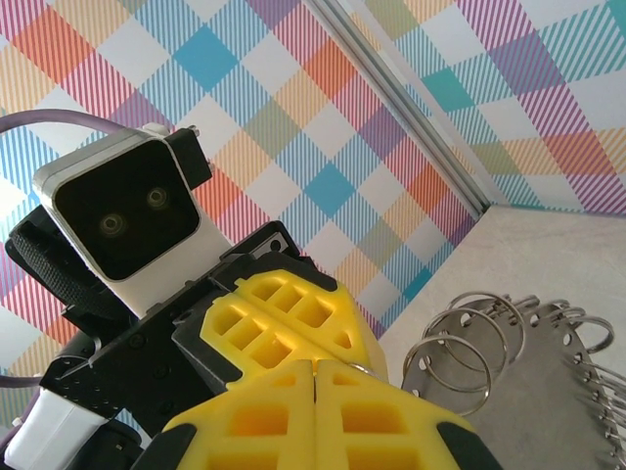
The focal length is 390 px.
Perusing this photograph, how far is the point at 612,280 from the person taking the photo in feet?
1.84

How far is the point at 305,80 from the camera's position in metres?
0.77

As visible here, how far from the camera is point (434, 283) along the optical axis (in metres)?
0.83

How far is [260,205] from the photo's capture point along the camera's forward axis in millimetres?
780

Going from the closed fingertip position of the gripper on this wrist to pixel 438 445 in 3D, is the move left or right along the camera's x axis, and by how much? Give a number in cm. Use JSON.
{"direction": "right", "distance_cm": 1.8}

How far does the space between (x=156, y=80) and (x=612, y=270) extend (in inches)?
31.91

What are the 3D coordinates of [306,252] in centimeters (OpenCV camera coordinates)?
(-0.4, 3.4, 82.5)

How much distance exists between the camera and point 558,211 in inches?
28.90

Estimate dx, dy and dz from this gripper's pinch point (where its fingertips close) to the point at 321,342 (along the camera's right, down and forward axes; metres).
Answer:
(0.002, -0.004, 0.021)

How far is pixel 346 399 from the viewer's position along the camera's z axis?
71 millimetres

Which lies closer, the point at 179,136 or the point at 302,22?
the point at 179,136

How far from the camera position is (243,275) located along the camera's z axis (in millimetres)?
149

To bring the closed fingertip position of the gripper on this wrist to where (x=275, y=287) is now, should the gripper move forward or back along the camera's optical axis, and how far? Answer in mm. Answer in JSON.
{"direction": "forward", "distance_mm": 49}

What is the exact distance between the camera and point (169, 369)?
0.15m

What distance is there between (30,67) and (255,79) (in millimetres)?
375

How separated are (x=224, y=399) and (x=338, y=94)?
2.625 feet

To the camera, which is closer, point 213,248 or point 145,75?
point 213,248

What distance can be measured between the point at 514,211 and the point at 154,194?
847mm

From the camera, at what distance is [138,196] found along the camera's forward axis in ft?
0.44

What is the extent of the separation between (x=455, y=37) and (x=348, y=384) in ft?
2.19

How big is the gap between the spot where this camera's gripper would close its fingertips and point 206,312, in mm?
57

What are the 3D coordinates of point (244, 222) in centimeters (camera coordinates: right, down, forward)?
(-12.9, -2.7, 77.4)

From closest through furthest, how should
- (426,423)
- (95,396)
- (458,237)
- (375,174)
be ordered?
(426,423) → (95,396) → (375,174) → (458,237)

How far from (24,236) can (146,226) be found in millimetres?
102

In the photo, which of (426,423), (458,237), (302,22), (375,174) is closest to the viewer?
(426,423)

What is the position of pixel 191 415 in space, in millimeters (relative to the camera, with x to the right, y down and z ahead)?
(-20, 31, 66)

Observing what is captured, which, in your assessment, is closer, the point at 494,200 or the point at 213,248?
the point at 213,248
